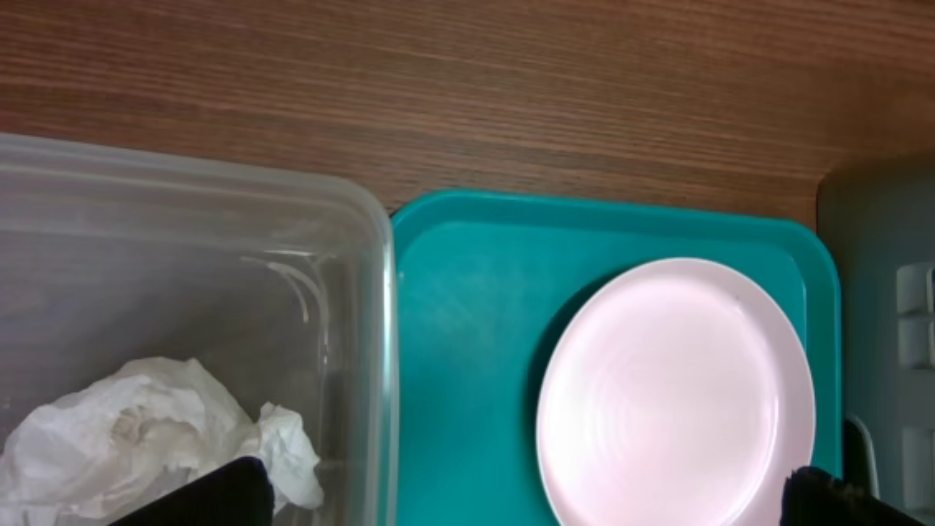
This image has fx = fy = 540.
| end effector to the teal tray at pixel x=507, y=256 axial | 20.7 centimeters |
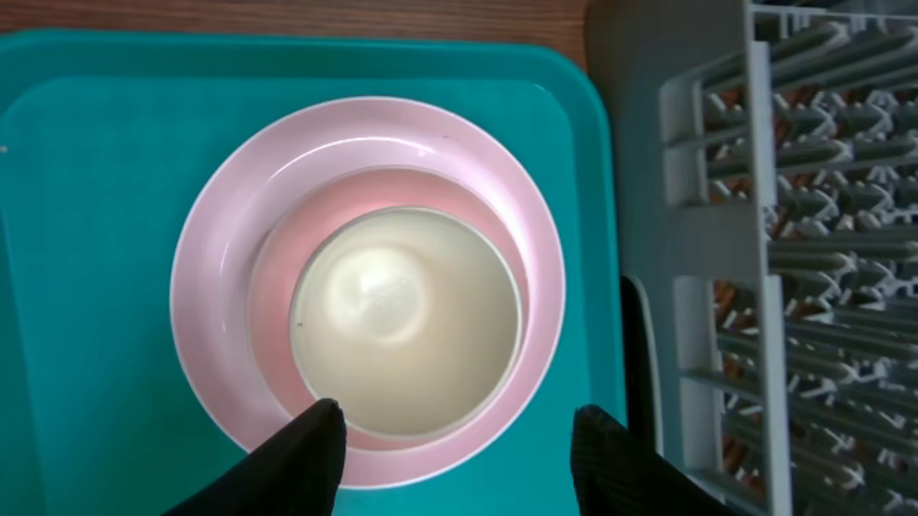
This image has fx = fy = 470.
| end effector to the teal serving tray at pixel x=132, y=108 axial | 14.4 centimeters |
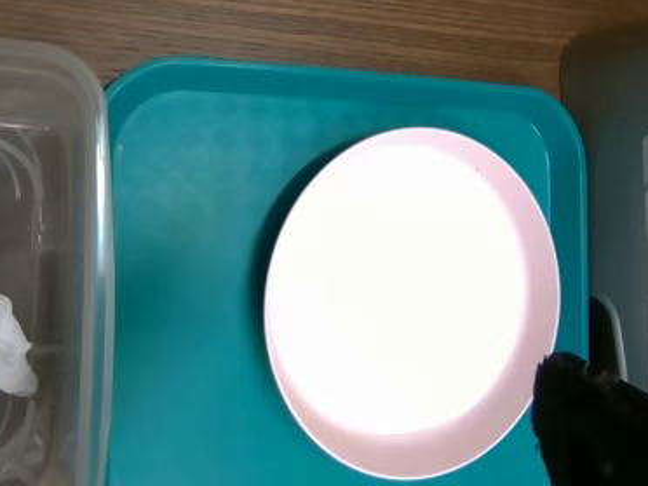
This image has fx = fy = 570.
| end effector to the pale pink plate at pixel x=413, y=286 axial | 19.3 centimeters |
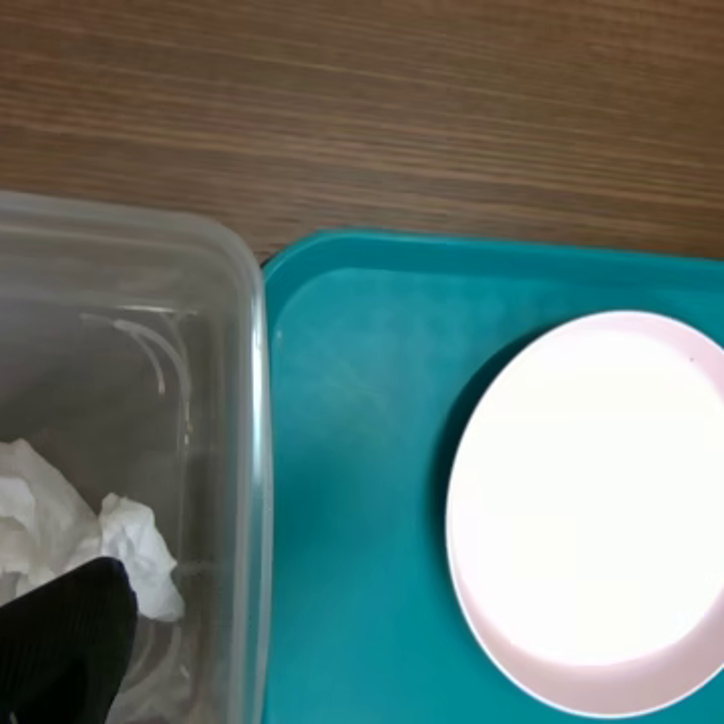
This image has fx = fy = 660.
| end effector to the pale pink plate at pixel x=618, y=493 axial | 19.3 centimeters |
